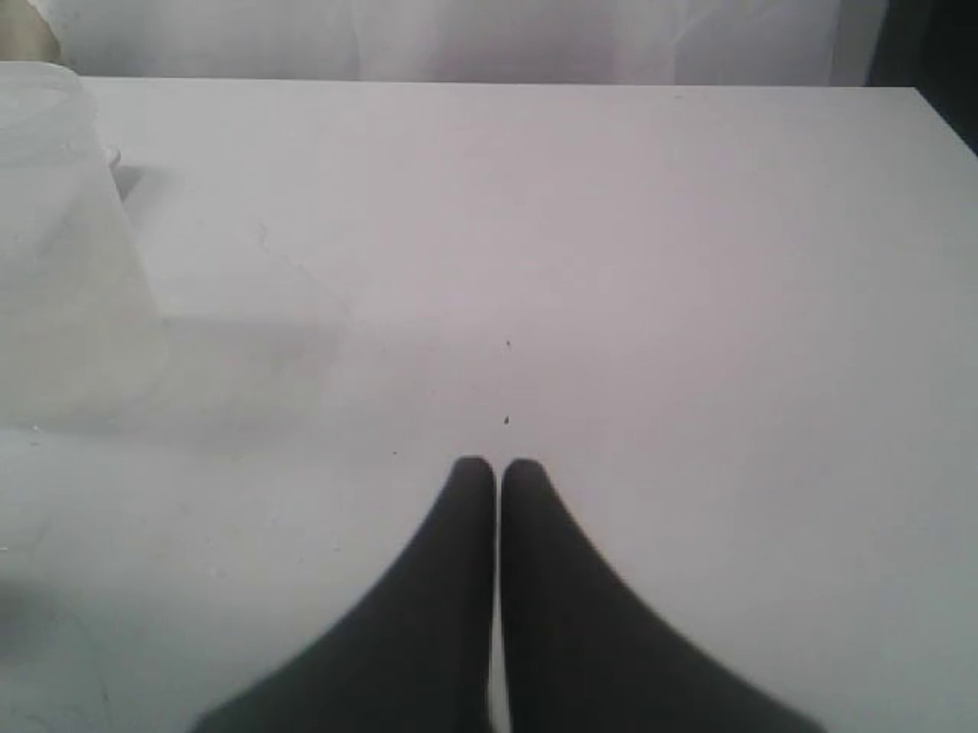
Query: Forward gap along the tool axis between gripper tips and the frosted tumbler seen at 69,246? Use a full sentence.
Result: In the pointing direction, the distance still to close between the jaws and the frosted tumbler seen at 69,246 is 19.8 centimeters.
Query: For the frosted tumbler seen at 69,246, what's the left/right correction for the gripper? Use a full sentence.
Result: The lateral shift required before the jaws line up with the frosted tumbler seen at 69,246 is 16.6 centimeters left.
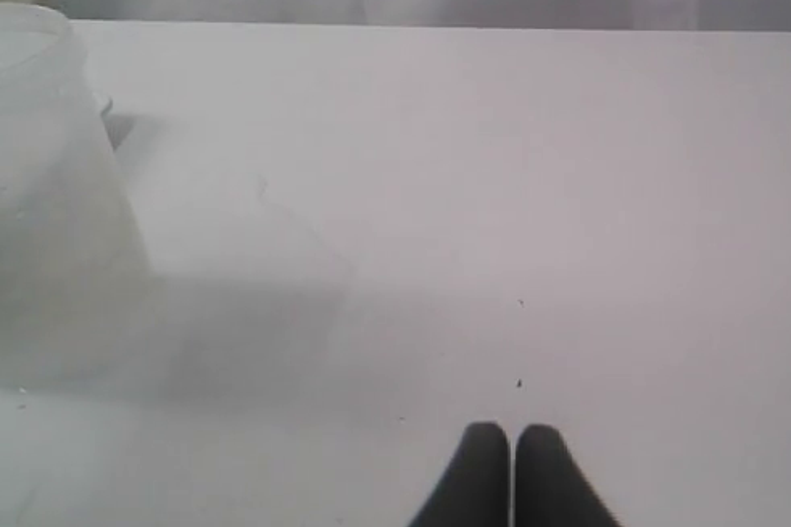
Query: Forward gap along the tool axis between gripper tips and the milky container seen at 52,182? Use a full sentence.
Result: In the pointing direction, the distance still to close between the jaws and the milky container seen at 52,182 is 19.6 centimeters.
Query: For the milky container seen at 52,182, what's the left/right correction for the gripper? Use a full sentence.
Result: The lateral shift required before the jaws line up with the milky container seen at 52,182 is 16.7 centimeters left.
